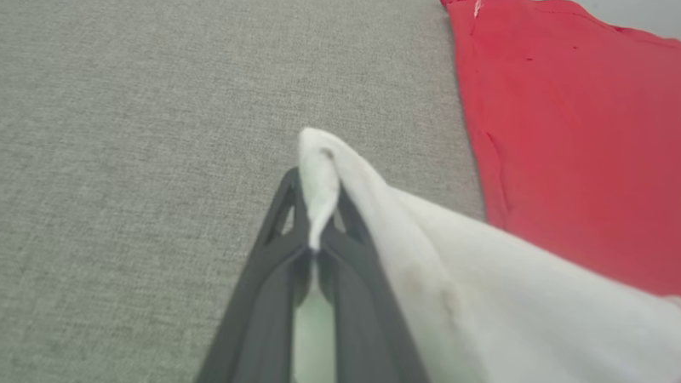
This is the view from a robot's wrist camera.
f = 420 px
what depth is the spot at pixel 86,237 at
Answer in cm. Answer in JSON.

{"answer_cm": 14.1}

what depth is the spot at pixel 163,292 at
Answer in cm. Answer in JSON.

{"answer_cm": 13.4}

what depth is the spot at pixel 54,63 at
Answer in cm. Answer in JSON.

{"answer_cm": 19.7}

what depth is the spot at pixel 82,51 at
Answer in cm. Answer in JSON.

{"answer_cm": 20.7}

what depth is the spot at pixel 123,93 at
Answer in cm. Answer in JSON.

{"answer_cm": 18.9}

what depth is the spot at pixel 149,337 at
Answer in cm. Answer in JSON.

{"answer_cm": 12.5}

